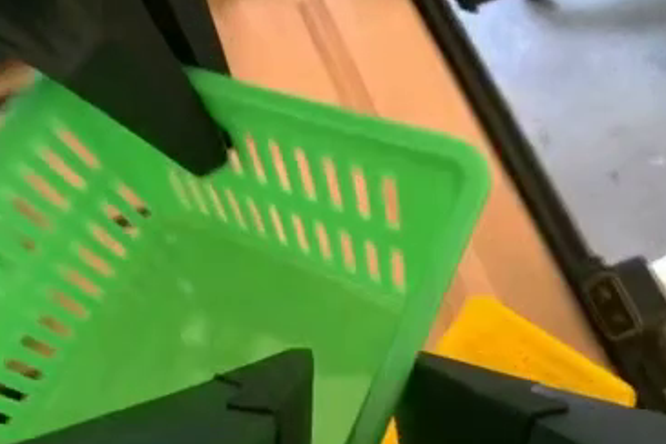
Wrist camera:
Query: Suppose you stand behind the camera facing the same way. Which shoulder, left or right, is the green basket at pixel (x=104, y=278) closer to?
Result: Left.
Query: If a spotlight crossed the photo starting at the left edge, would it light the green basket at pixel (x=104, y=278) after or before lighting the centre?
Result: Before.
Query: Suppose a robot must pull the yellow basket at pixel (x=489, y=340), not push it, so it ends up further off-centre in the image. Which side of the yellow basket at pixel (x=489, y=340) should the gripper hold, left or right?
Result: Right.
